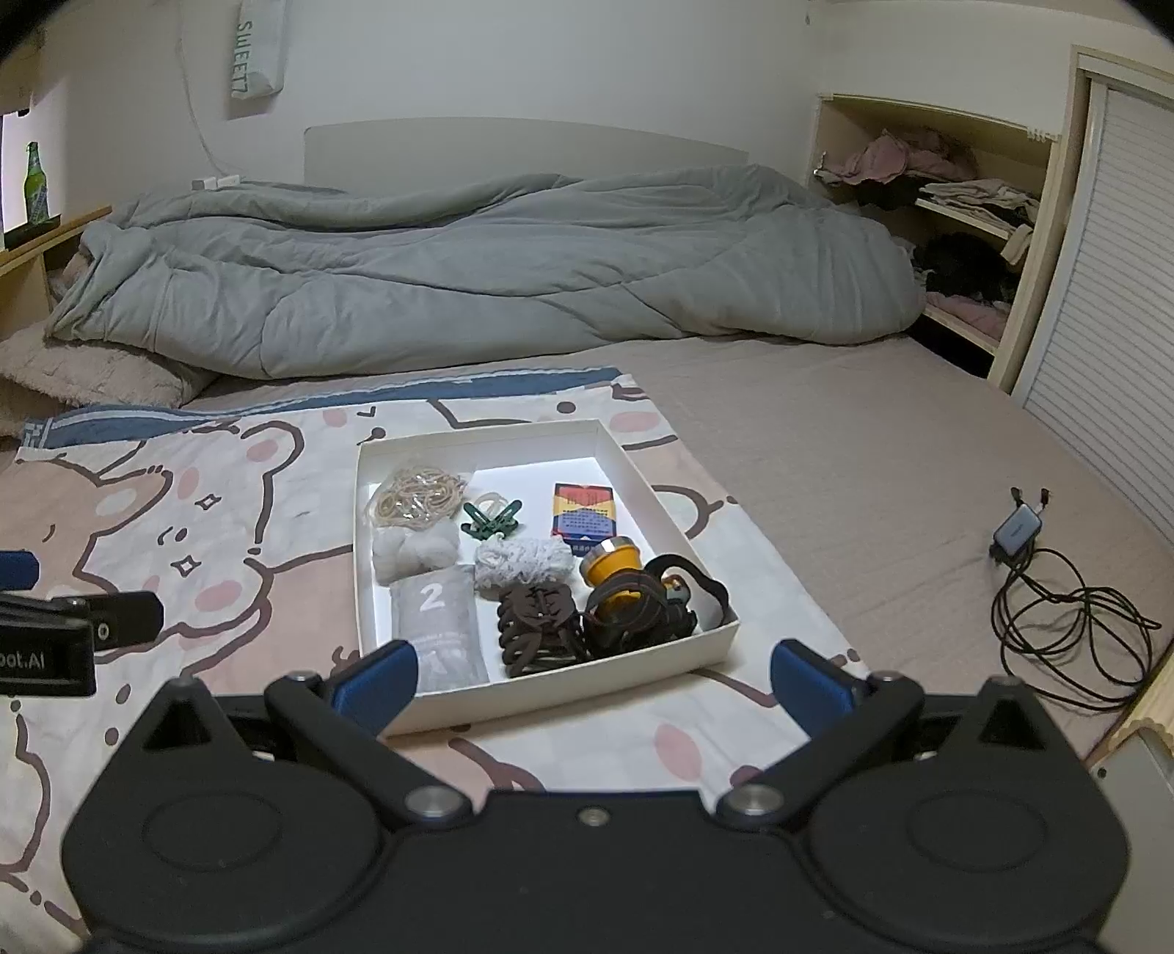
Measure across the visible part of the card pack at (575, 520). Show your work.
Real span ≈ 6.1 cm
Opposite edges: (552, 520), (616, 520)
Span in pixels = 616 - 552 = 64 px
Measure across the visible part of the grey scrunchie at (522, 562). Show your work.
Real span ≈ 8.4 cm
Opposite edges: (474, 568), (576, 563)
Span in pixels = √((576 - 474)² + (568 - 563)²) = 102 px
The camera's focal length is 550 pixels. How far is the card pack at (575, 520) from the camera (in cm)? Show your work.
Distance from the camera = focal length · real span / span in pixels = 550 · 6.1 / 64 = 52.4 cm
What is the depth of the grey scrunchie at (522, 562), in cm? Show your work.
Distance from the camera = focal length · real span / span in pixels = 550 · 8.4 / 102 = 45.3 cm
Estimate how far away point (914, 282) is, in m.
1.077
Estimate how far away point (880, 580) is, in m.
0.525
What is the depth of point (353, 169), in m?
1.025
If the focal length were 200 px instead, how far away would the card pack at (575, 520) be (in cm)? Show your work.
Distance from the camera = focal length · real span / span in pixels = 200 · 6.1 / 64 = 19.1 cm
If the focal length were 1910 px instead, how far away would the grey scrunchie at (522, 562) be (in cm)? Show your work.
Distance from the camera = focal length · real span / span in pixels = 1910 · 8.4 / 102 = 157.3 cm
